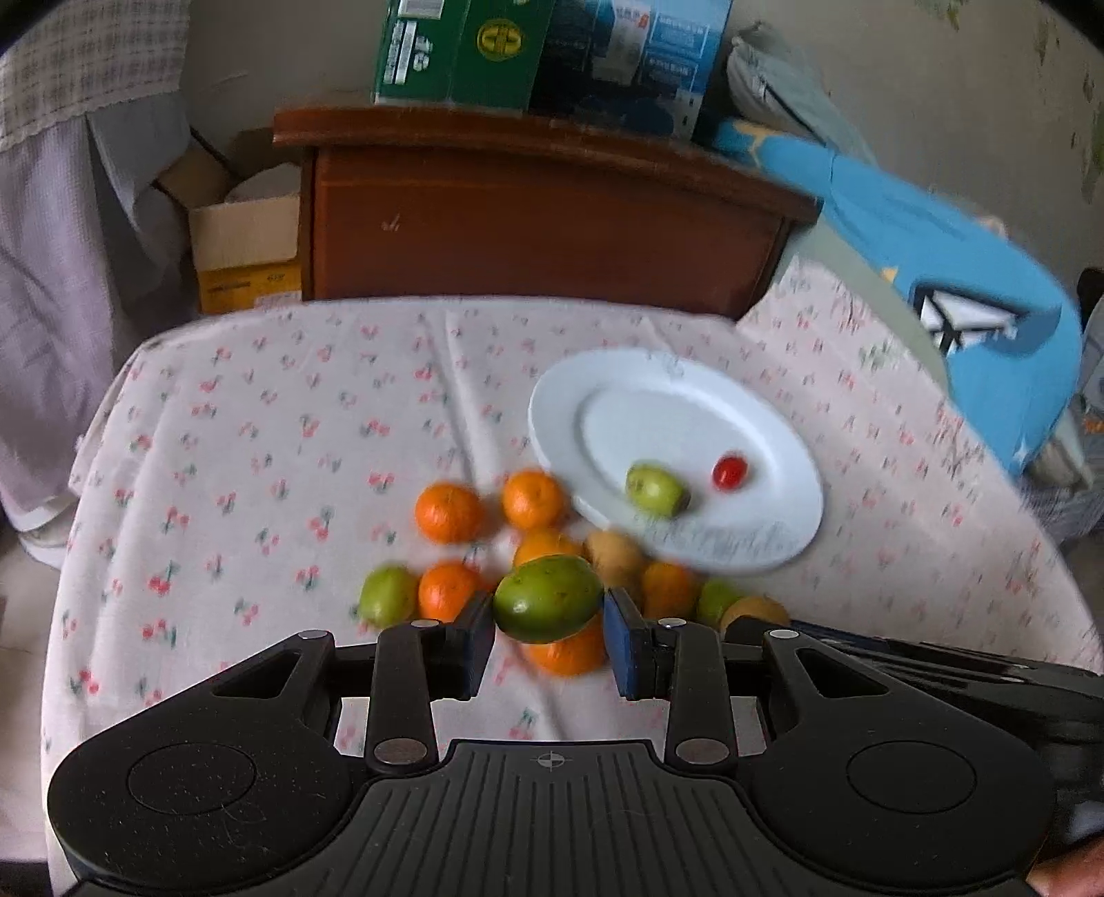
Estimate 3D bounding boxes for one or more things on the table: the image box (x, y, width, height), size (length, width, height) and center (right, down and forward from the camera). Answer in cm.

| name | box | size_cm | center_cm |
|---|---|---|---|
| orange fruit | [414, 482, 70, 62] | [3.1, 2.3, 2.1] | [-4.9, 3.3, 23.9] |

